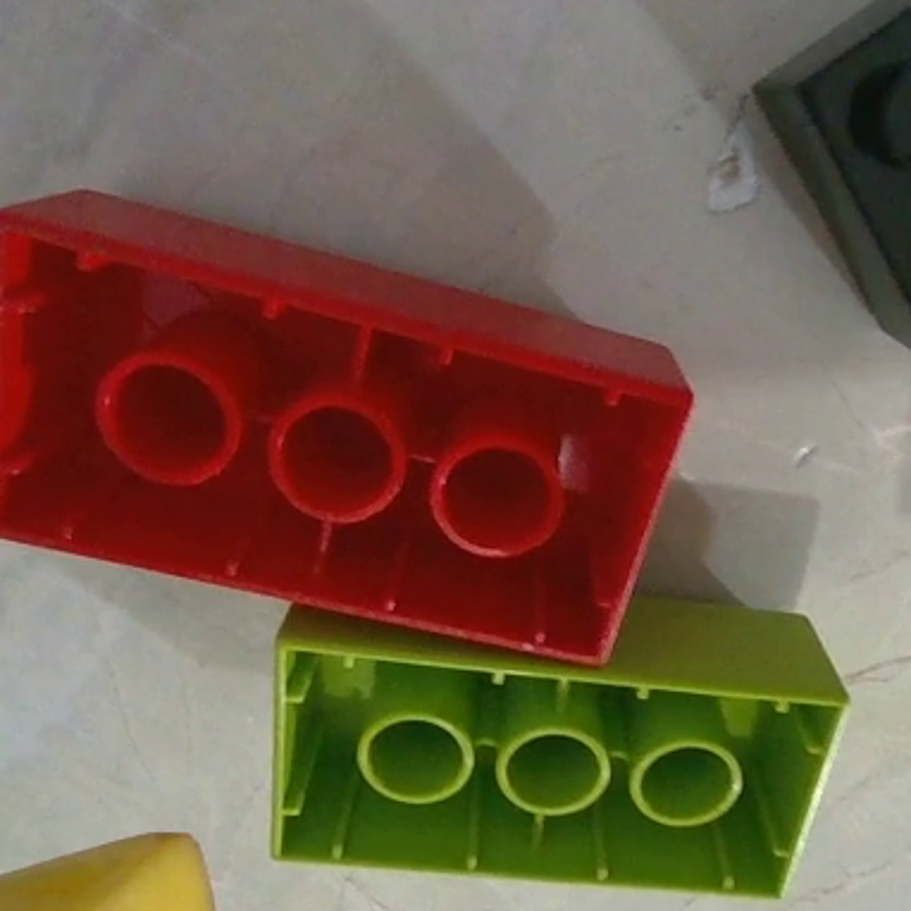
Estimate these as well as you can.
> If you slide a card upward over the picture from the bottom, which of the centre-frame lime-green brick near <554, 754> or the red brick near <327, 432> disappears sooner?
the centre-frame lime-green brick
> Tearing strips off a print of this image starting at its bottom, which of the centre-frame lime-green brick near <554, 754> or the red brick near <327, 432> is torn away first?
the centre-frame lime-green brick
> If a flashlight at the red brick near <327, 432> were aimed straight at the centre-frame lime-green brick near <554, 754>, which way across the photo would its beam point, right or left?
right
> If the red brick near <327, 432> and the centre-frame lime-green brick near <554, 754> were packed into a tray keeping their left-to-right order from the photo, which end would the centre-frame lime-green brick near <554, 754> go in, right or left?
right
